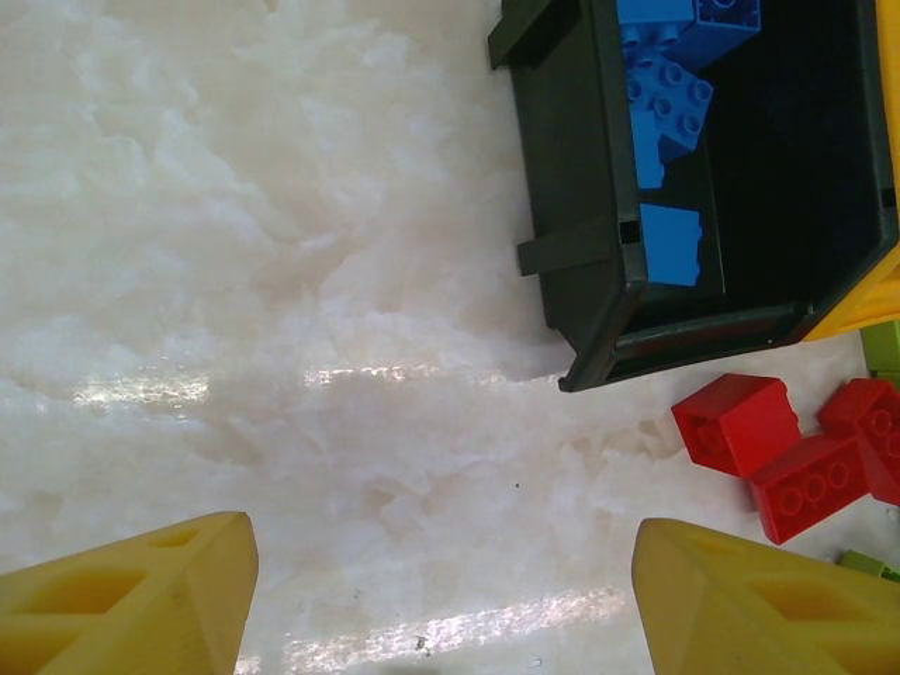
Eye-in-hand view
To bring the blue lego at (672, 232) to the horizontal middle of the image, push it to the left.
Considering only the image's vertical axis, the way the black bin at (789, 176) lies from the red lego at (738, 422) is up.
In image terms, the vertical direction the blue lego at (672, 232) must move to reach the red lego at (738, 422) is down.
